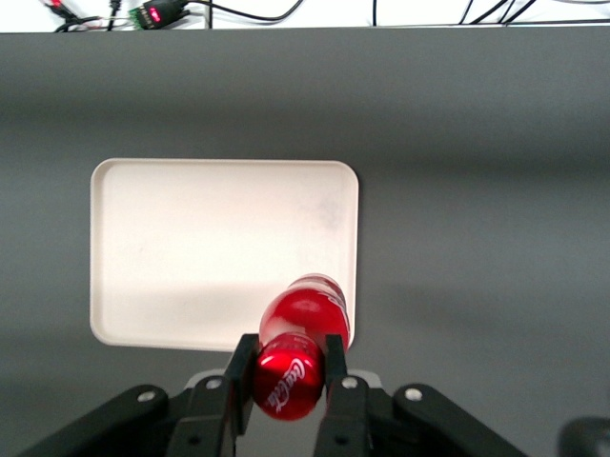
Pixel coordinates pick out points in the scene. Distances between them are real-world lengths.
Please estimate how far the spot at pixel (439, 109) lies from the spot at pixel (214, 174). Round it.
Around 0.32 meters.

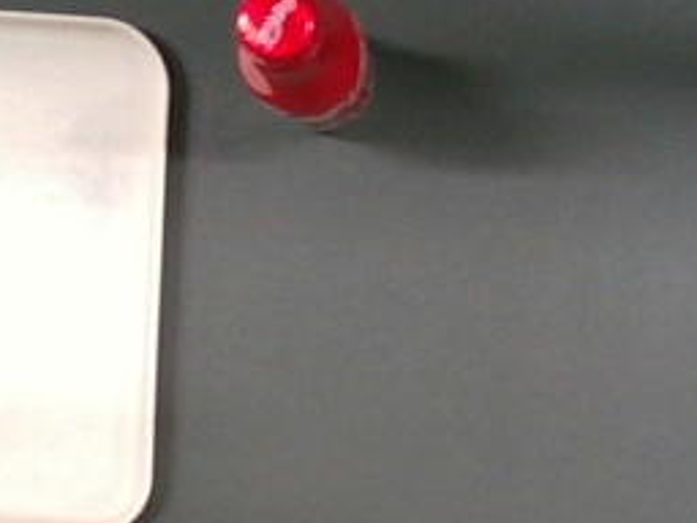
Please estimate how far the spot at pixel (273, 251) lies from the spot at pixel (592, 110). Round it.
Around 0.18 meters.

